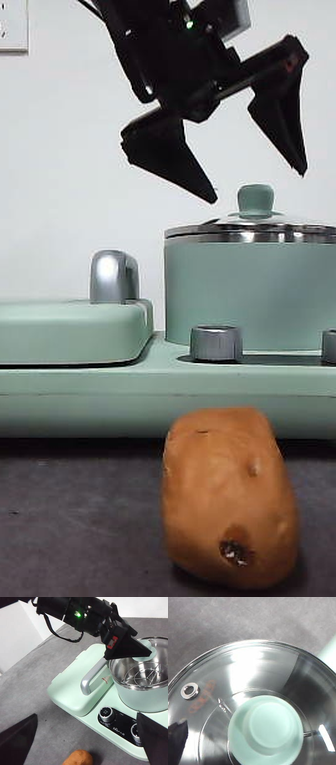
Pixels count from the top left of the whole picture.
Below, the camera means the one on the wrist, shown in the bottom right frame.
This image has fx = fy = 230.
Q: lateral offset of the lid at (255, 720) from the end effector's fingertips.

Left by 0.4 in

